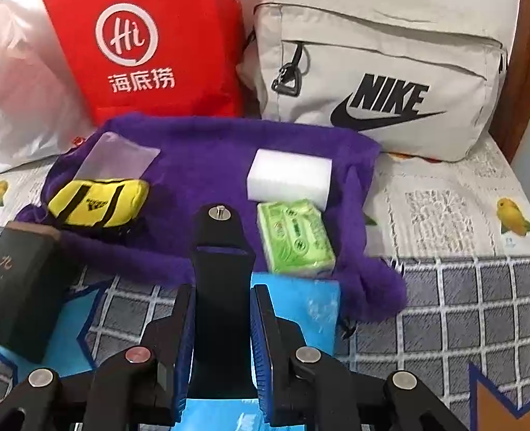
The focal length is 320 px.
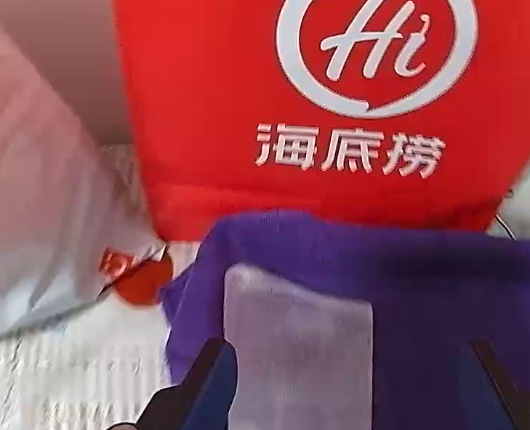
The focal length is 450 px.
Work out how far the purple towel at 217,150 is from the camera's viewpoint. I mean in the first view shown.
I'd say 38.0 cm.

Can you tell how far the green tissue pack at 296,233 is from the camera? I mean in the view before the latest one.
It's 26.3 cm away.

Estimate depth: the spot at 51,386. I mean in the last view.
The depth is 22.2 cm.

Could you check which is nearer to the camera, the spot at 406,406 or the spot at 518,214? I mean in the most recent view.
the spot at 406,406

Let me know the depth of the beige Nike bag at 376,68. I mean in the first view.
It's roughly 31.1 cm from the lens.

